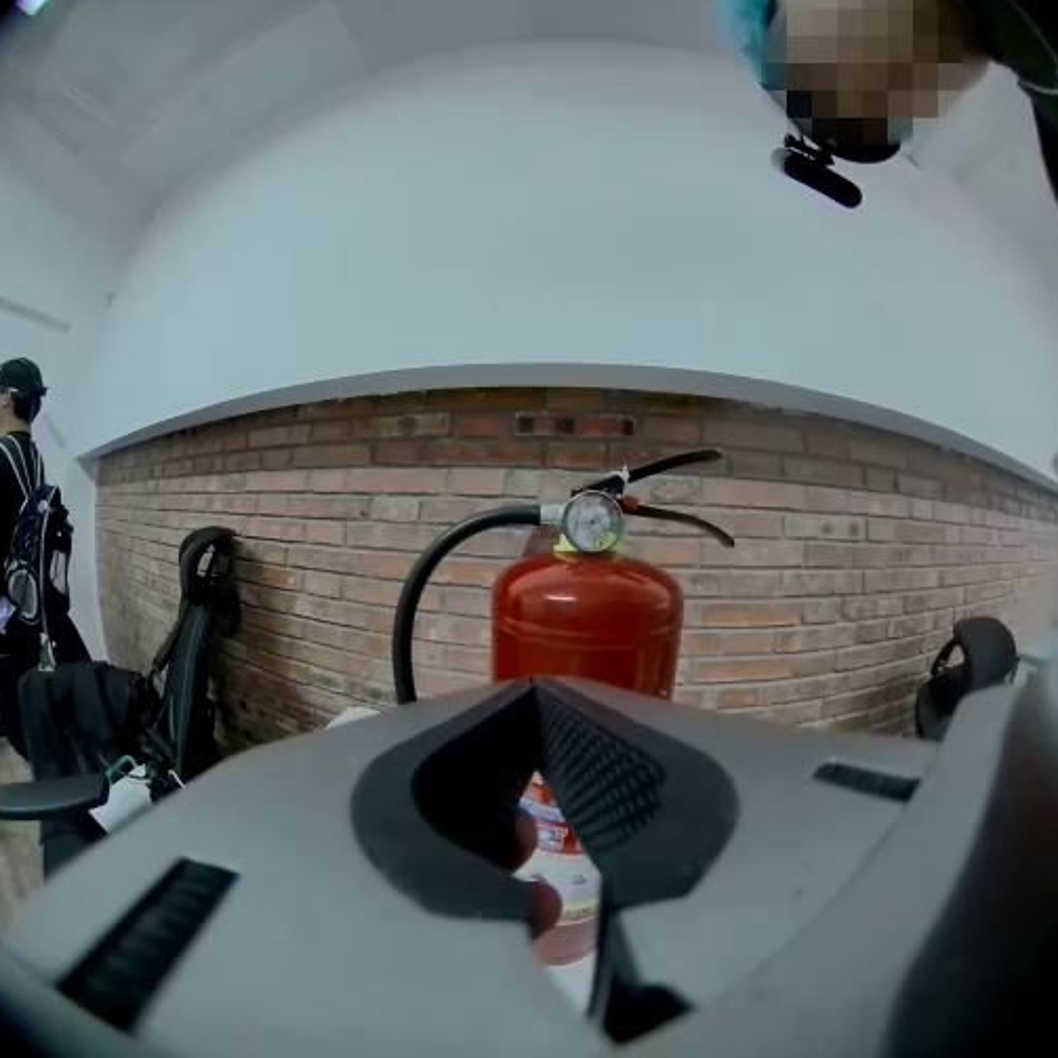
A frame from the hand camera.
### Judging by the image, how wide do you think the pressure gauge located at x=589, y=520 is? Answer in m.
0.035m

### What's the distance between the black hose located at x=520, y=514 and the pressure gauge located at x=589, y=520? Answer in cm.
5.0cm

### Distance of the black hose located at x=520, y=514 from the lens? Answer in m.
0.213m

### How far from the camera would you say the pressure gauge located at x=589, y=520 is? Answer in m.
0.187m

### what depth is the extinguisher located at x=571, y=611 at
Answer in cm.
16.4cm

